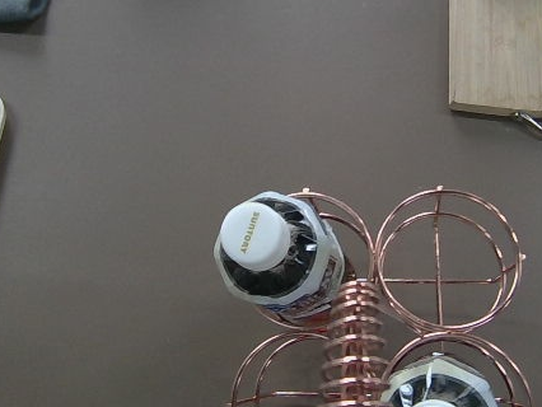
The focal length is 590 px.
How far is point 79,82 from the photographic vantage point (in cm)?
56.9

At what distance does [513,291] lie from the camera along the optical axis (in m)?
0.491

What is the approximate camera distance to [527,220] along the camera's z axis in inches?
20.44

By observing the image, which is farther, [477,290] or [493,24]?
[493,24]

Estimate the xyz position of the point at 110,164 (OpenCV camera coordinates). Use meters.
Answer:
(-0.144, -0.035, 0.542)

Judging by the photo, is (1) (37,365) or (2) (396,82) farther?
(2) (396,82)

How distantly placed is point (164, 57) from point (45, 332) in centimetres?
27.0

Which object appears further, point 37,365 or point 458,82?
point 458,82

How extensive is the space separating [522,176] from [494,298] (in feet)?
0.393

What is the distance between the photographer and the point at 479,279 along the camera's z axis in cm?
50.3

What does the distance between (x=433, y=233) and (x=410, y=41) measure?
0.200 meters

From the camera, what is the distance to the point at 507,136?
1.793ft

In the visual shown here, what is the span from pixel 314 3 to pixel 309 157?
0.559ft

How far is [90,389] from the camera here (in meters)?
0.481

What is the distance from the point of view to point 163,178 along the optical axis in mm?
537

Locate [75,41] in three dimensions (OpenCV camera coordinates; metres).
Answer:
(-0.188, -0.157, 0.583)

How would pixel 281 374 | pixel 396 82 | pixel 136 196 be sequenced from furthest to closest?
pixel 396 82
pixel 136 196
pixel 281 374

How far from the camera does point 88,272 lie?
20.08 inches

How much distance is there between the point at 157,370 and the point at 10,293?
139 millimetres

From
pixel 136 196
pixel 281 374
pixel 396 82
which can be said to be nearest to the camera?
pixel 281 374

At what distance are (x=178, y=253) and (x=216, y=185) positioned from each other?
0.229 feet

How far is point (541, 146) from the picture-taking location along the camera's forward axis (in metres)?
0.543

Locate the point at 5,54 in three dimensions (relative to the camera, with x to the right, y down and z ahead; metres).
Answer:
(-0.252, -0.143, 0.579)
